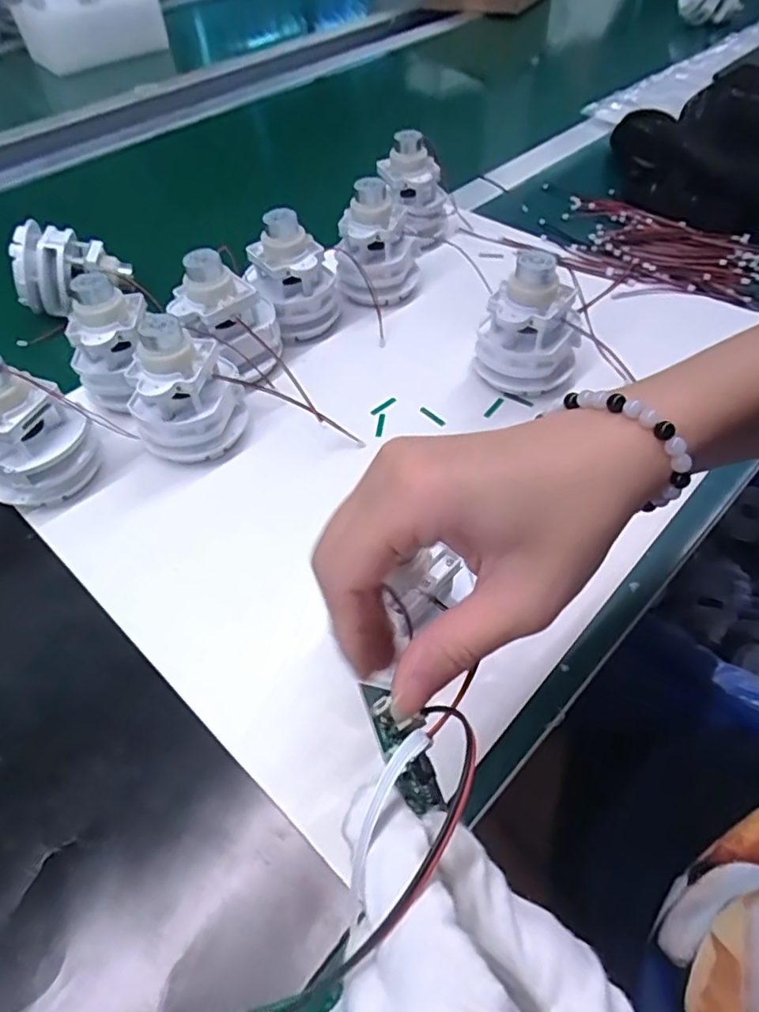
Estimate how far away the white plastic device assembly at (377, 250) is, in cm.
45.8
